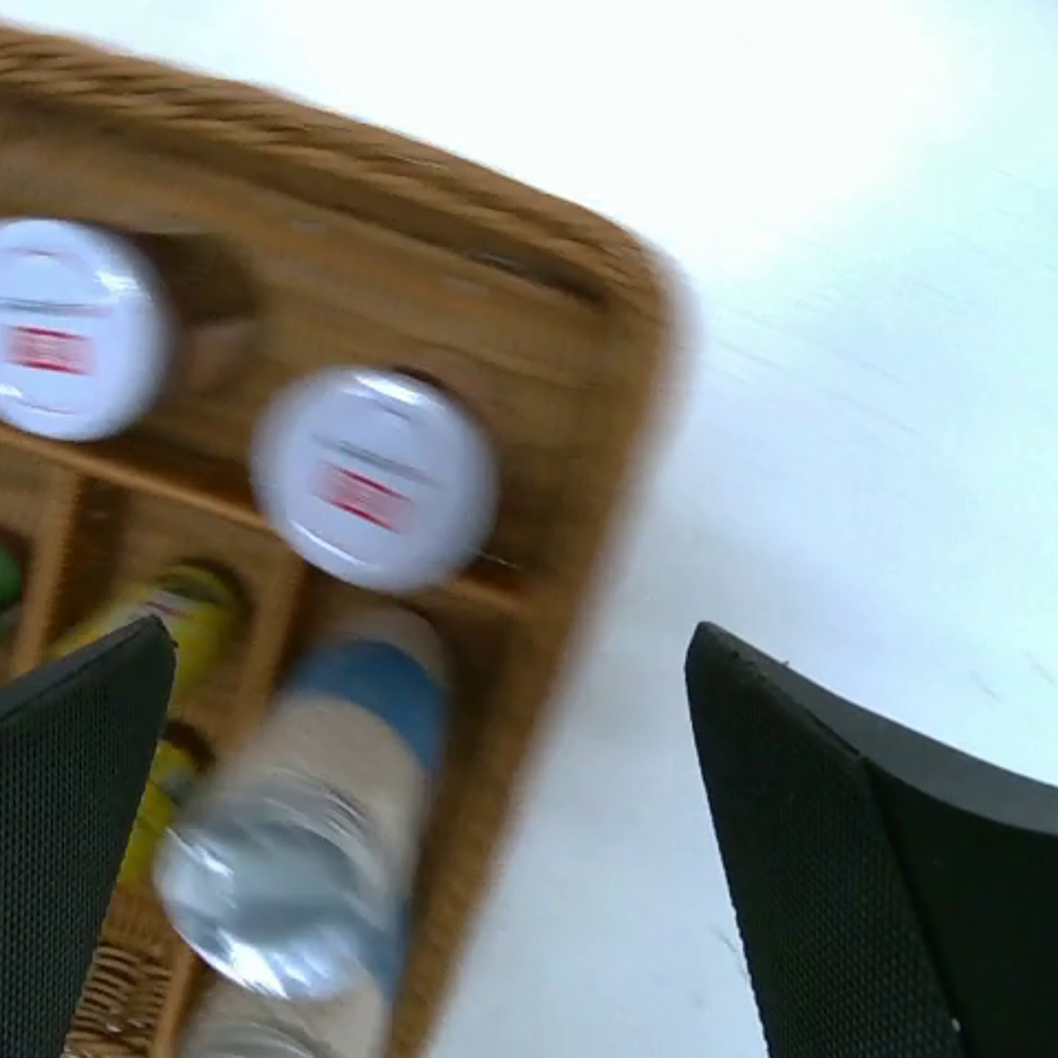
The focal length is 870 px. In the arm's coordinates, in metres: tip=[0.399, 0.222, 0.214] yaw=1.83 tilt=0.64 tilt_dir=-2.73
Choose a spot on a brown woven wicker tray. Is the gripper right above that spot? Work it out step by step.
Brown woven wicker tray: pixel (386, 252)
Going straight down, the gripper lands at: (480, 514)
Offset right in the image ≈ -0.044 m
Offset up in the image ≈ 0.077 m
Image right, in the arm's axes = (cos(yaw), sin(yaw)) = (cos(1.83), sin(1.83)) = (-0.256, 0.967)
Image up, in the arm's axes = (-sin(yaw), cos(yaw)) = (-0.967, -0.256)
Move = offset right × image right + offset up × image up = -0.044 × (-0.256, 0.967) + 0.077 × (-0.967, -0.256) = (-0.063, -0.062) m
Target = tip + move = (0.399, 0.222) + (-0.063, -0.062) = (0.336, 0.160) m
Length of the move = √((-0.063)² + (-0.062)²) = 0.088 m
Lined up (within 0.02 m)? 0.088 ≥ 0.02, so no
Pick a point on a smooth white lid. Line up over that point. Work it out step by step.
Smooth white lid: pixel (54, 325)
Going straight down, the gripper lands at: (480, 514)
Offset right in the image ≈ -0.119 m
Offset up in the image ≈ 0.051 m
Image right, in the arm's axes = (cos(yaw), sin(yaw)) = (cos(1.83), sin(1.83)) = (-0.256, 0.967)
Image up, in the arm's axes = (-sin(yaw), cos(yaw)) = (-0.967, -0.256)
Move = offset right × image right + offset up × image up = -0.119 × (-0.256, 0.967) + 0.051 × (-0.967, -0.256) = (-0.019, -0.128) m
Target = tip + move = (0.399, 0.222) + (-0.019, -0.128) = (0.380, 0.094) m
Length of the move = √((-0.019)² + (-0.128)²) = 0.129 m
Lined up before the move (within 0.02 m)? 0.129 ≥ 0.02, so no
